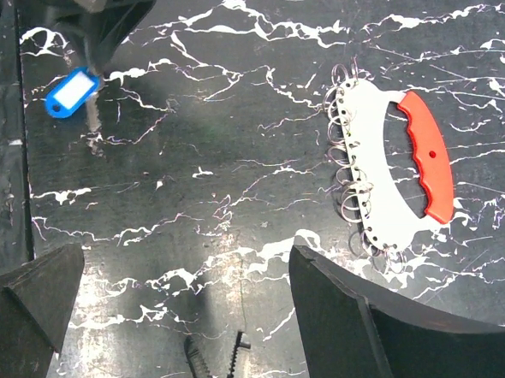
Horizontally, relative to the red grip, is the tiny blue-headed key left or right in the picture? left
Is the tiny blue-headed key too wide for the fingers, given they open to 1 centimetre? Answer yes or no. yes
